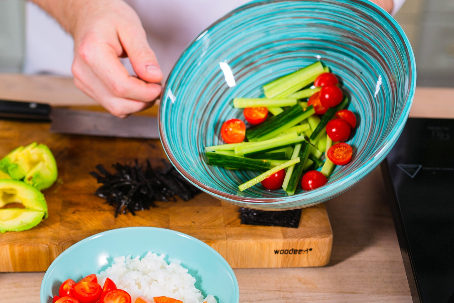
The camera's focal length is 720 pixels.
As the crow flies, the avocado slice at pixel 10,194 to the chef knife at pixel 57,117 is five inches.
In this image, the depth of the cucumber stick at pixel 267,174 is roughly twenty-six inches.
Along the camera's viewing axis, the light blue ceramic bowl at pixel 141,244 is twenty-five inches out.
The estimated depth of the chef knife from the camera is thirty-two inches.
Looking through the camera, the avocado slice at pixel 10,194 is about twenty-eight inches away.
